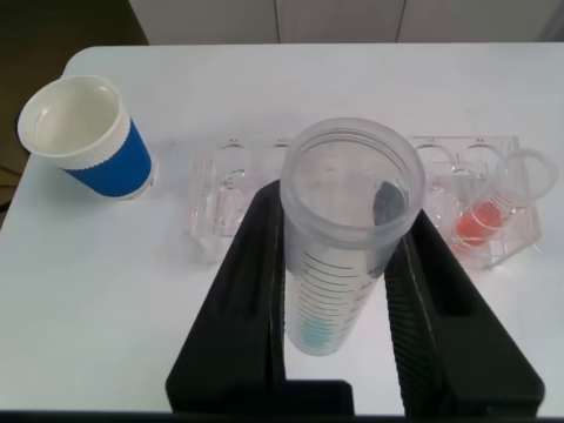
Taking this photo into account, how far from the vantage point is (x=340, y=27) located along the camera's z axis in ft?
3.96

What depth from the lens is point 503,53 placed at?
15.41 inches

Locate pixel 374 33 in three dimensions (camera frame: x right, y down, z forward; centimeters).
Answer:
(30.1, -58.0, 122.1)

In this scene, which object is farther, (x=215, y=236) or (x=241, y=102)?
(x=241, y=102)

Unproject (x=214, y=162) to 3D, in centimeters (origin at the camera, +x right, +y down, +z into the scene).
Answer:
(-5.1, -3.7, 28.8)

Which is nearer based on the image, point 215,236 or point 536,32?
point 215,236

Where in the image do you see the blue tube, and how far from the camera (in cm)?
[343, 235], 8.7 cm

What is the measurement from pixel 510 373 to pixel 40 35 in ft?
6.45

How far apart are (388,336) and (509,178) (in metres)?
0.15

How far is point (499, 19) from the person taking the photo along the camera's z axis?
94.8cm

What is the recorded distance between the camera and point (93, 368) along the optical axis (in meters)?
0.30

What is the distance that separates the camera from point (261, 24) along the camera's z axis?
3.861 feet

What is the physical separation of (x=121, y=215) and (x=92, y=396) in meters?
0.15

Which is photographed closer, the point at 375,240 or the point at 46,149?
the point at 375,240

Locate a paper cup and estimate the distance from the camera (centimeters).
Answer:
[86,139], 29.2 centimeters

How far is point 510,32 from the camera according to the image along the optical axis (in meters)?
0.95

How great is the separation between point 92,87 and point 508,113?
0.37 meters

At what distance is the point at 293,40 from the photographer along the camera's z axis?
4.130 feet

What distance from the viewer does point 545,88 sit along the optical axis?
0.37 meters
